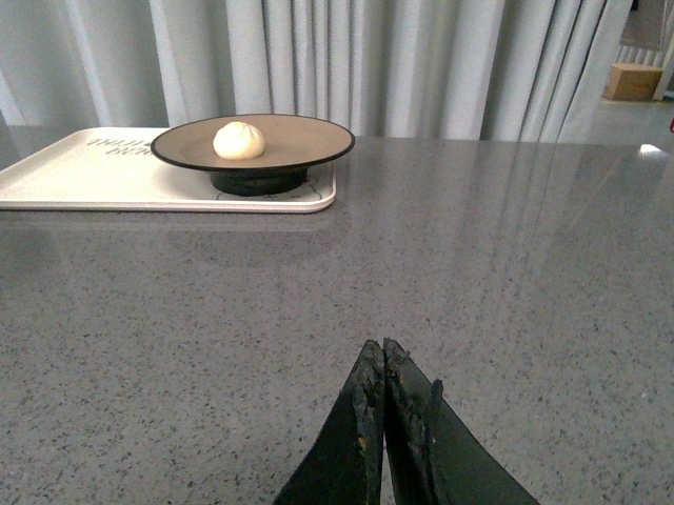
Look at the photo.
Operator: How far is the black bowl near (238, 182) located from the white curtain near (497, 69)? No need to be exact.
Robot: 0.46 m
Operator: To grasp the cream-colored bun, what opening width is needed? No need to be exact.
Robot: 0.06 m
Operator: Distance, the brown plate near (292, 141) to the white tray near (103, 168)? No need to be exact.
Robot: 0.24 m
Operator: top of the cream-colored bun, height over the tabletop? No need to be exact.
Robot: 0.06 m
